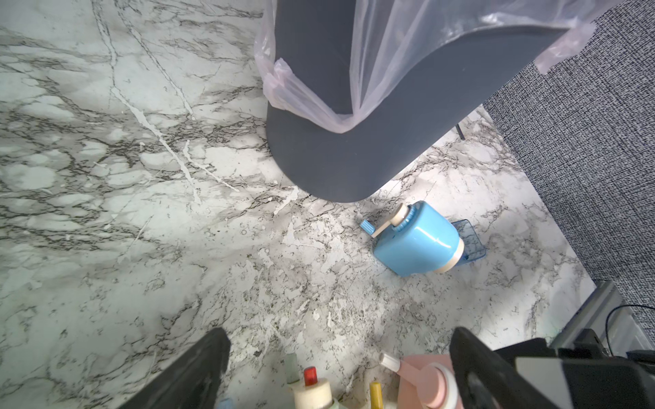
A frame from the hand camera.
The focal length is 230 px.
What's the depth of the surface at 124,342 in this frame? Use m. Reply in plain English.
Answer: The range from the camera to the surface at 124,342 is 0.170 meters.
How far from the camera would you say the surface at 329,104 is? Use m. Reply in plain English.
Answer: Looking through the camera, the surface at 329,104 is about 0.163 meters away.
Tell me how far it is between the surface at 124,342 and the surface at 348,238. Use m. Reply in plain English.
Answer: A straight line from the surface at 124,342 to the surface at 348,238 would be 0.217 meters long.
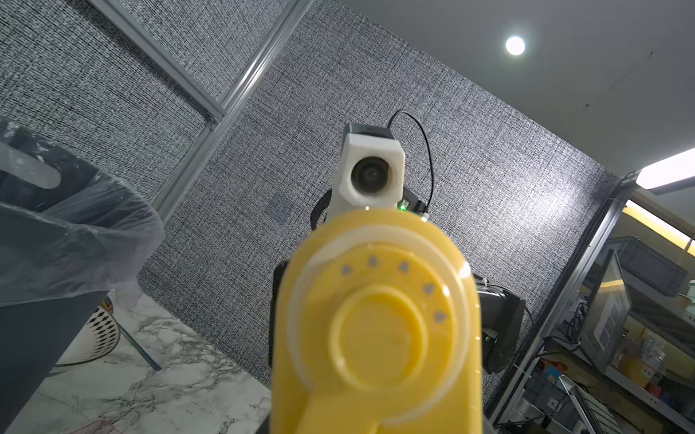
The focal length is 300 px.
What's the depth of the surface at 29,335 in this frame? Use m. Reply in plain English.
Answer: The range from the camera to the surface at 29,335 is 0.215 meters.
How far from the camera would you say the surface at 184,220 is? Use m. Reply in plain English.
Answer: Looking through the camera, the surface at 184,220 is about 0.843 meters away.
Tell me how far it is between the surface at 47,343 and the surface at 239,360. Use m. Reply in plain English.
Answer: A straight line from the surface at 47,343 to the surface at 239,360 would be 0.599 meters long.
